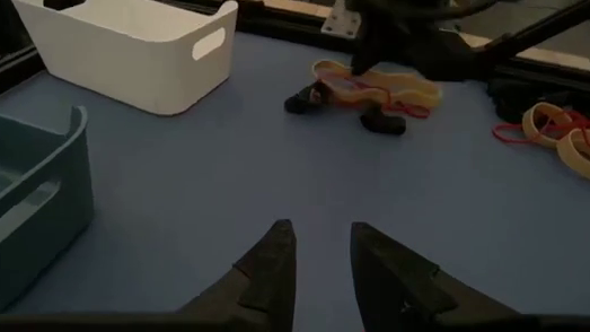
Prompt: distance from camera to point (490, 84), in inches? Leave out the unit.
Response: 18.9

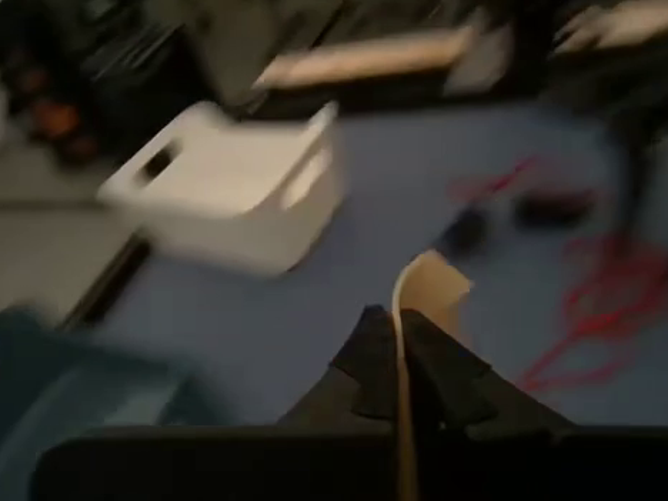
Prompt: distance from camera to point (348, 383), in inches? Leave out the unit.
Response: 2.7

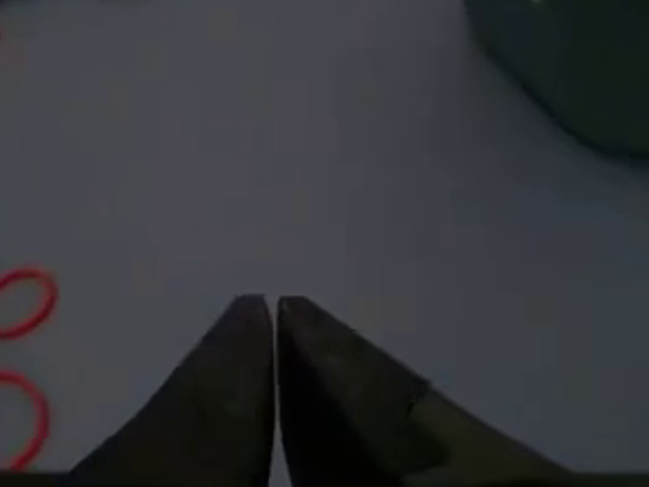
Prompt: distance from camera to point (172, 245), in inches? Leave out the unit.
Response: 10.5

